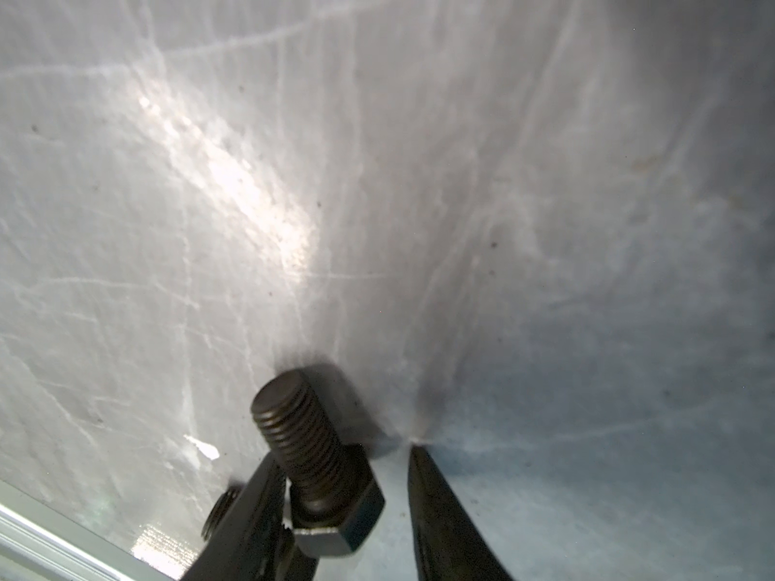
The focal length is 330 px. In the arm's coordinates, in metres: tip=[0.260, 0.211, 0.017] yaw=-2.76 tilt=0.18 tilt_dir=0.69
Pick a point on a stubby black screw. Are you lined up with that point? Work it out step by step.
Stubby black screw: at (314, 453)
Where the gripper would land: (342, 468)
Error right in the image ~ -0.005 m
Error up in the image ~ 0.019 m
Image right, in the arm's axes = (cos(yaw), sin(yaw)) = (cos(-2.76), sin(-2.76)) = (-0.928, -0.372)
Image up, in the arm's axes = (-sin(yaw), cos(yaw)) = (0.372, -0.928)
Move = error right * image right + error up * image up = -0.005 * (-0.928, -0.372) + 0.019 * (0.372, -0.928) = (0.012, -0.016) m
Goal = tip + move = (0.260, 0.211) + (0.012, -0.016) = (0.272, 0.195) m
Distance to move = sqrt(0.012**2 + (-0.016)**2) = 0.02000 m
Lined up (within 0.02 m)? 0.02000 >= 0.02, so no
